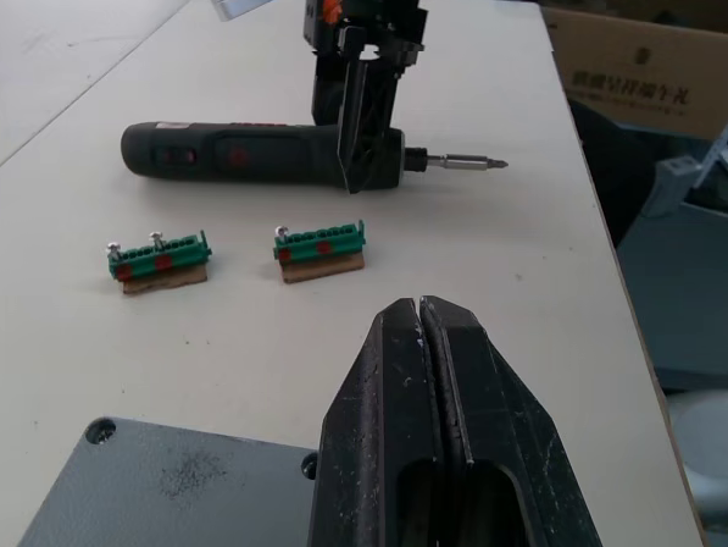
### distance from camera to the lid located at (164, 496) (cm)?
12.4 cm

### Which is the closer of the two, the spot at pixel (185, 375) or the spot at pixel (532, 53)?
The spot at pixel (185, 375)

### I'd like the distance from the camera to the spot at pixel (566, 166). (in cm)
33.5 cm

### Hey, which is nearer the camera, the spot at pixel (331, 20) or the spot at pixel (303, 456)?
The spot at pixel (303, 456)

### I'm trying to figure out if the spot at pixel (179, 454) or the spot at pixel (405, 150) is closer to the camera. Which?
The spot at pixel (179, 454)

